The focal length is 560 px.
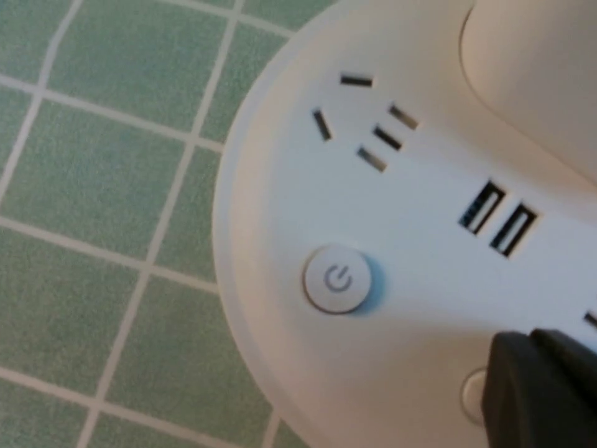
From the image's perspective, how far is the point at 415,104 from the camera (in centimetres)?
13.0

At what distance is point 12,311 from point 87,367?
0.026 metres

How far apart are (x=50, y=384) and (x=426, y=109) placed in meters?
0.122

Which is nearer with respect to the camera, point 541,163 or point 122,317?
point 541,163

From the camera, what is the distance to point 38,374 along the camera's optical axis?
0.157 metres

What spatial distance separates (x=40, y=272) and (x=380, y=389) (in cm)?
10.0

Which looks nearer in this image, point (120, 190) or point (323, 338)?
point (323, 338)

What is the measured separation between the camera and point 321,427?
4.85 inches

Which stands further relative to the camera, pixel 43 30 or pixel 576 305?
pixel 43 30

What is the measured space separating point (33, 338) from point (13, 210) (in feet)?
0.119

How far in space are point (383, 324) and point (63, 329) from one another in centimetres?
9.1

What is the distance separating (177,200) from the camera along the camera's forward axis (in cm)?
16.2

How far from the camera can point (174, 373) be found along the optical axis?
0.509ft

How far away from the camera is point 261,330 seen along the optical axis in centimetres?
12.6

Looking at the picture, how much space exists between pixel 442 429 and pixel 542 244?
1.82 inches

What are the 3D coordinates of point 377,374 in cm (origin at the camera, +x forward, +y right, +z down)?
(12.2, 1.7, 3.3)

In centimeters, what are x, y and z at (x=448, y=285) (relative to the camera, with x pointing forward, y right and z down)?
(12.3, 3.3, 1.4)

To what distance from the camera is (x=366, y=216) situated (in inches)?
4.97

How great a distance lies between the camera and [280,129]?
131mm

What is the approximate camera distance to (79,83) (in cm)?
16.8

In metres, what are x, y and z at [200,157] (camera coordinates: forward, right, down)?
(0.163, -0.028, -0.019)
